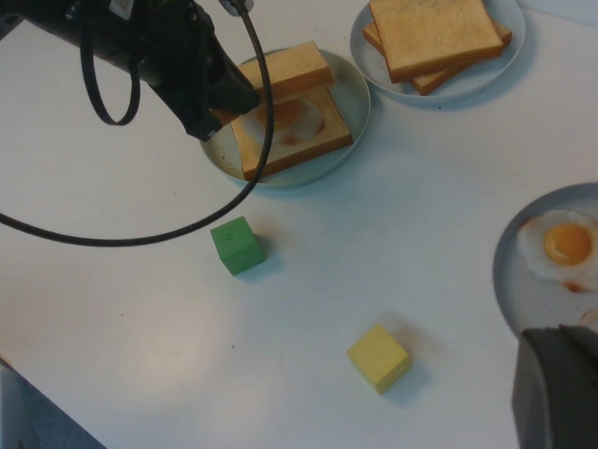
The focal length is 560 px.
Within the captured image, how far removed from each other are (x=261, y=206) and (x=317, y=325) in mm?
144

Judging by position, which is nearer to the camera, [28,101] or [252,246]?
[252,246]

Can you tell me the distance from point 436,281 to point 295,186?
172 millimetres

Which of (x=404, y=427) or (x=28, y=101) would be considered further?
(x=28, y=101)

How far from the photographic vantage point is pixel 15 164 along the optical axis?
688 mm

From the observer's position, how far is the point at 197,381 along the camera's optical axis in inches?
19.43

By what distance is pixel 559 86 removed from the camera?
0.56m

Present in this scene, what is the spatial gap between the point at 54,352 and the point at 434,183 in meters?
0.39

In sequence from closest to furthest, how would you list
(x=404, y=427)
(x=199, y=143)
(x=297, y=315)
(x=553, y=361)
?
(x=553, y=361) → (x=404, y=427) → (x=297, y=315) → (x=199, y=143)

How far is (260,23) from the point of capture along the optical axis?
0.72m

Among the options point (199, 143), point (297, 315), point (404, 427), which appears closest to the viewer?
point (404, 427)

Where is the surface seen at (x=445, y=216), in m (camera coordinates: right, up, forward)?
(0.136, 0.008, 0.519)

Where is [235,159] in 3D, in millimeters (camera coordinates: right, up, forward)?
(-68, 69, 607)

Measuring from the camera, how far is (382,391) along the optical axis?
0.44 metres

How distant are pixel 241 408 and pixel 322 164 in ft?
0.81

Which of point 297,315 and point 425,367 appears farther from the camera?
point 297,315

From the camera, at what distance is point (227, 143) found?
62.0cm

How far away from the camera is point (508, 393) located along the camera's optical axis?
0.43m

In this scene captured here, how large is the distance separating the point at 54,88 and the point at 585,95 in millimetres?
628

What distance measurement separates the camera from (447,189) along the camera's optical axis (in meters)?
0.53

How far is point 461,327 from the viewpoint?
462 mm

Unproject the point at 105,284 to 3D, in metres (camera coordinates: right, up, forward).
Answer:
(-0.190, -0.059, 0.569)

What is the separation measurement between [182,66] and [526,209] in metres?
0.31
